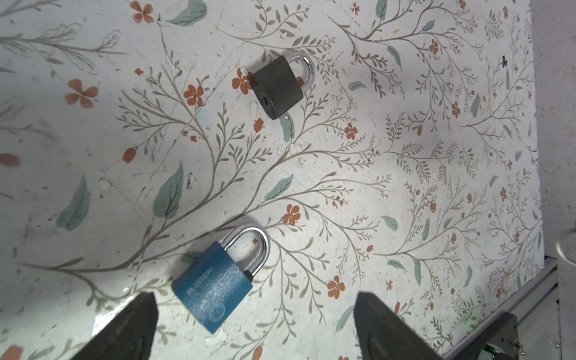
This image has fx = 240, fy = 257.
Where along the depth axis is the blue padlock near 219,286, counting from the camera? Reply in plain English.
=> The camera is separated from the blue padlock near 219,286 by 14.1 centimeters.
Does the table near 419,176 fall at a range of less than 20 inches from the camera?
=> Yes.
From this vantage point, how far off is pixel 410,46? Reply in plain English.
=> The depth of pixel 410,46 is 26.6 centimeters.
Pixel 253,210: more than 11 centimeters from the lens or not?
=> Yes.
